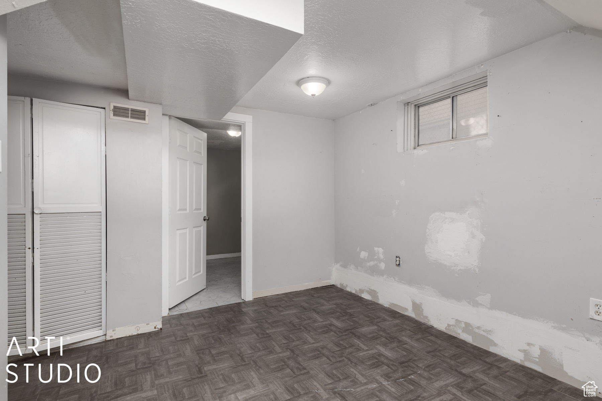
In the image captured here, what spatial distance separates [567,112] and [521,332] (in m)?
1.54

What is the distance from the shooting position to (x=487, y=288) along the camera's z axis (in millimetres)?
2439

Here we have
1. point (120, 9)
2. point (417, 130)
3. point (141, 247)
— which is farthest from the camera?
point (417, 130)

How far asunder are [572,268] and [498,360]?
83 cm

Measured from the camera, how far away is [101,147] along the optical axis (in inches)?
101

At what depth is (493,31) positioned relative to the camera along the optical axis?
79.4 inches

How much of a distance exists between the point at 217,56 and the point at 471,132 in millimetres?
2184

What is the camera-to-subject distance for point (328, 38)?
2072 mm

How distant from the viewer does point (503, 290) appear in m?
2.33

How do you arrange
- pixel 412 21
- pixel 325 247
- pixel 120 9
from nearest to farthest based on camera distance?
pixel 120 9, pixel 412 21, pixel 325 247

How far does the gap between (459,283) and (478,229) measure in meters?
0.51

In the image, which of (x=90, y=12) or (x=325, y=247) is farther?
(x=325, y=247)

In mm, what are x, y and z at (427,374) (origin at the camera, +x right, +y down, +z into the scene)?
(859, 1178, 2072)

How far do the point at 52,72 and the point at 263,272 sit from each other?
272 centimetres

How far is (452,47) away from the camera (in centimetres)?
221

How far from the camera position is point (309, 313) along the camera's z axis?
10.4 feet

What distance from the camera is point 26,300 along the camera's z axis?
227 cm

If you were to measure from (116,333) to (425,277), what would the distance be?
284 cm

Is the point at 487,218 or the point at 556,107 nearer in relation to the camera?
the point at 556,107

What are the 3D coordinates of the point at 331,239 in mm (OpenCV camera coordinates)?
(418, 537, 4184)

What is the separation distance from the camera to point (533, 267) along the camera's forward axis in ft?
7.11

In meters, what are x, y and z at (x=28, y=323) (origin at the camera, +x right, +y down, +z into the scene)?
(-2.01, 0.91, 2.27)

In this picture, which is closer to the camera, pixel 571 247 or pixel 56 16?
pixel 56 16
